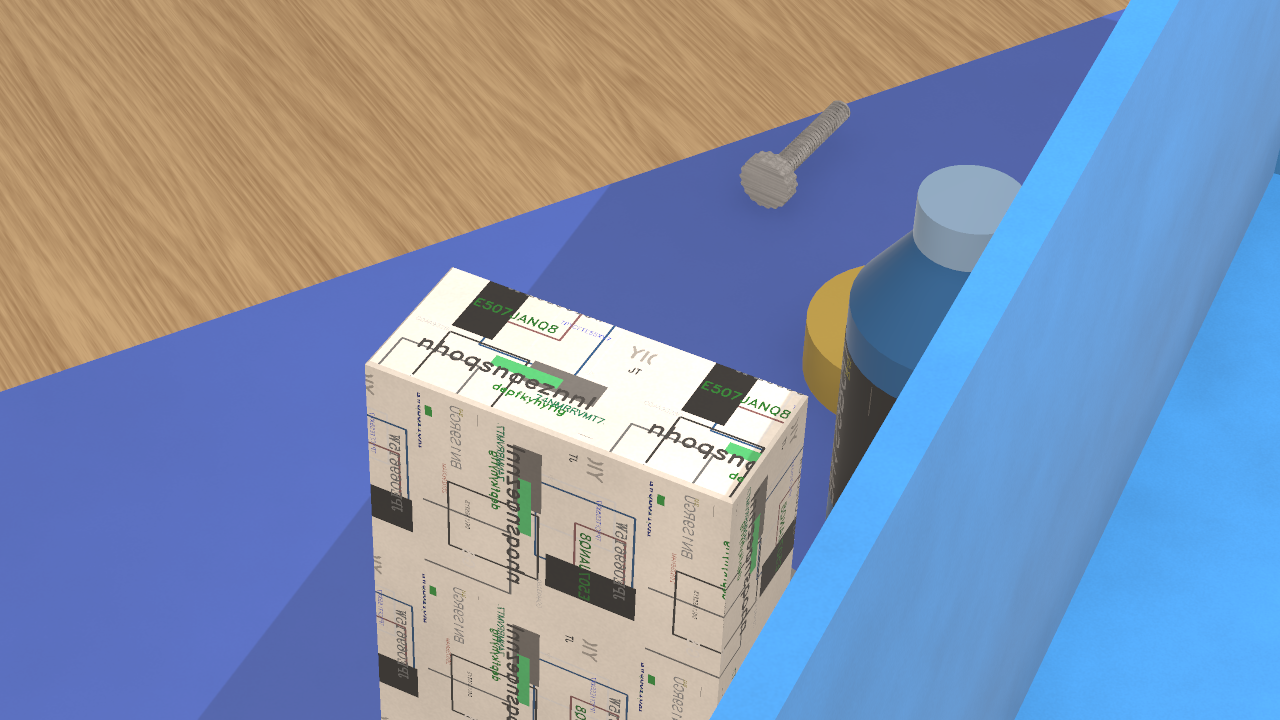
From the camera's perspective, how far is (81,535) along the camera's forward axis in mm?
807

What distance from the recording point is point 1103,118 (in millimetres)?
607

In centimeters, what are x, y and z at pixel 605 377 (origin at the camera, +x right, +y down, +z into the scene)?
(-0.7, 0.4, 59.4)

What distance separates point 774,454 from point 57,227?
1.71 meters

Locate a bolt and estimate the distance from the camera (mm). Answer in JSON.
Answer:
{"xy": [778, 170], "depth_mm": 919}

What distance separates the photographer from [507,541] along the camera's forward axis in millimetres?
610

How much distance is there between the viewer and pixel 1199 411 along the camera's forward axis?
85.9 cm

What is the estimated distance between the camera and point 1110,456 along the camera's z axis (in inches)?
30.69

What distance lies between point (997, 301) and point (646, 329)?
33.2 cm

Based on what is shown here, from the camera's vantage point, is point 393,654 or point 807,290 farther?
point 807,290

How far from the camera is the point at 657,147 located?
7.599 ft

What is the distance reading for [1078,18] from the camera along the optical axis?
2.48 metres

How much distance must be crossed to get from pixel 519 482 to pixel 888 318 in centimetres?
18.2

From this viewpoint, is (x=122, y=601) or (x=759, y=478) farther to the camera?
(x=122, y=601)

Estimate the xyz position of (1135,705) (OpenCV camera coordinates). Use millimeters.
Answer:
(138, 96, 767)

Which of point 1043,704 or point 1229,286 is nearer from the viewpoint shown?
point 1043,704

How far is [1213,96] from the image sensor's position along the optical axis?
74.8 cm

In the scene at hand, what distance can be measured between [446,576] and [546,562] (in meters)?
0.03
